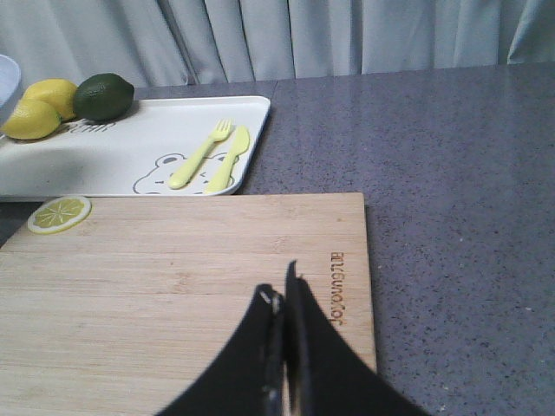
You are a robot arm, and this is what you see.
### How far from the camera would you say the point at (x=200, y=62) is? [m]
0.741 meters

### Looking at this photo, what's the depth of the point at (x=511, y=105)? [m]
0.562 meters

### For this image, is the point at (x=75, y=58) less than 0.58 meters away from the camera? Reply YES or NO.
NO

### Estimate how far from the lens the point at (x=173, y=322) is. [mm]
300 millimeters

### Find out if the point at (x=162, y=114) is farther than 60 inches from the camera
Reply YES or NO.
NO

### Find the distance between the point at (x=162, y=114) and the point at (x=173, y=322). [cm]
42.0 centimeters

